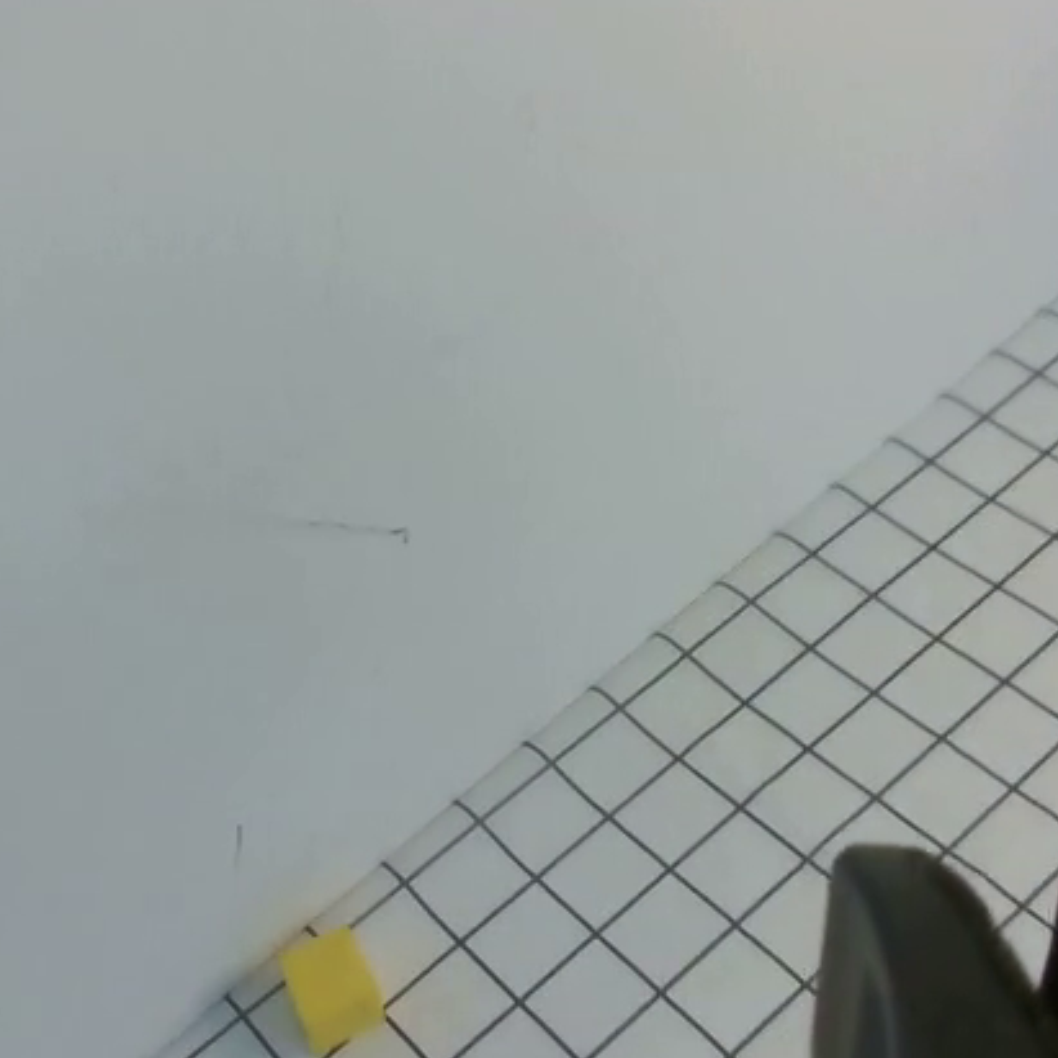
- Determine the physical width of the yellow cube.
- roughly 3.8 centimeters
